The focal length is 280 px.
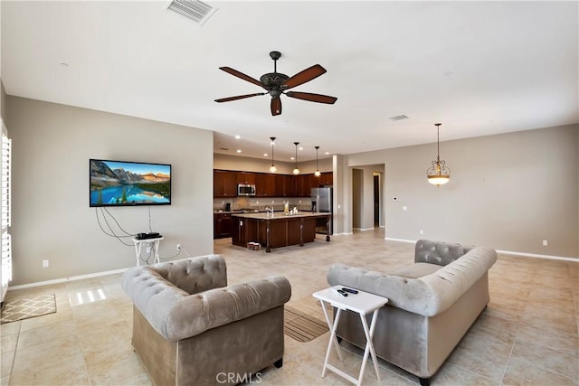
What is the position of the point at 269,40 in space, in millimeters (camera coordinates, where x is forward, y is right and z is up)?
(2664, -195, 1464)

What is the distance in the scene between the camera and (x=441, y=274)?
2262mm

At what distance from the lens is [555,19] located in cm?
237

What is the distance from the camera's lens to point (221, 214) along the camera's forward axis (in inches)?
370

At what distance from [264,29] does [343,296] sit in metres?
2.38

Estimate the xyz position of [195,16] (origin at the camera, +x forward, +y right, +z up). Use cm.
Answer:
(233, -78, 148)

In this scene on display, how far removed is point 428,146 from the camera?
26.0 ft

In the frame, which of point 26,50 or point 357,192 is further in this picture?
point 357,192

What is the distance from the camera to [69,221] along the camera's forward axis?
14.9 feet

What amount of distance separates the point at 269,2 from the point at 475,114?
15.1 ft

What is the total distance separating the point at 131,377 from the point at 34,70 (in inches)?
141

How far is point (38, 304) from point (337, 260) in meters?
4.93

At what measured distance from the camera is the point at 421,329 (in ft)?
6.56

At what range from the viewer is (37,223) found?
4277 millimetres

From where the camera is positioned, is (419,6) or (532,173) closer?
(419,6)

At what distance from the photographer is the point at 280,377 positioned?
2139 millimetres

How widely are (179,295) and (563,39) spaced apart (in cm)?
401

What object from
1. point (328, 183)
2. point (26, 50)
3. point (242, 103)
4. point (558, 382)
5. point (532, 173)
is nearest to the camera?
point (558, 382)

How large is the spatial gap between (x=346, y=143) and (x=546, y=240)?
16.8 feet

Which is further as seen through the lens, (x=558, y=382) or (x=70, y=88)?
(x=70, y=88)

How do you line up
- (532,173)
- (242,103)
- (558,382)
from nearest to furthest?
1. (558,382)
2. (242,103)
3. (532,173)

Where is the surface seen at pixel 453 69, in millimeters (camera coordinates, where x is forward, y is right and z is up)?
(3283, 1938, 1463)

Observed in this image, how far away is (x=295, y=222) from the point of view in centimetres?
787
